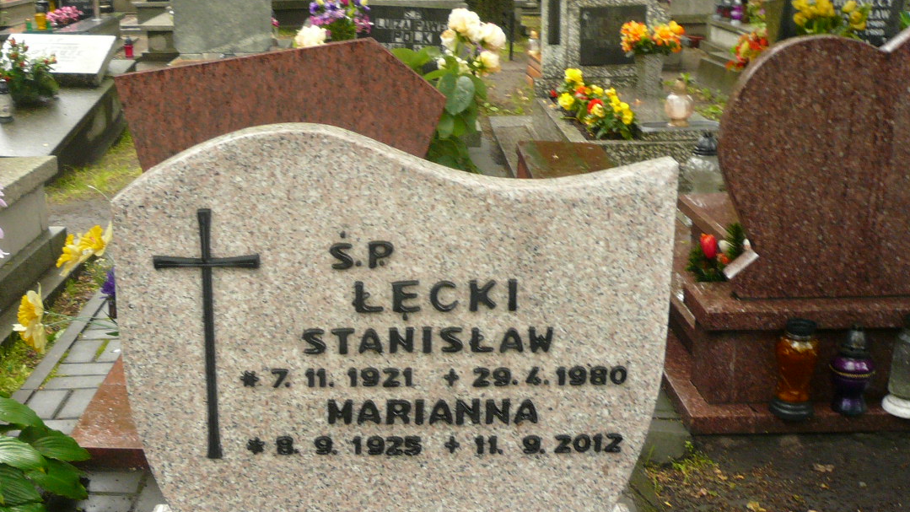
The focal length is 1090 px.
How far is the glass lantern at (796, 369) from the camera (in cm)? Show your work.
Opposite edges: (799, 318), (790, 420)
Physical size ≈ 27.0 cm
Apparent size = sqrt((799 - 790)^2 + (420 - 318)^2) = 102 px
Distance from the camera = focal length * physical size / apparent size = 1090 * 27.0 / 102 = 288.5 cm
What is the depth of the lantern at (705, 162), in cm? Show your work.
Opposite edges: (705, 132), (704, 193)
Physical size ≈ 21.3 cm
Apparent size = sqrt((705 - 704)^2 + (193 - 132)^2) = 61 px
Distance from the camera = focal length * physical size / apparent size = 1090 * 21.3 / 61 = 380.6 cm
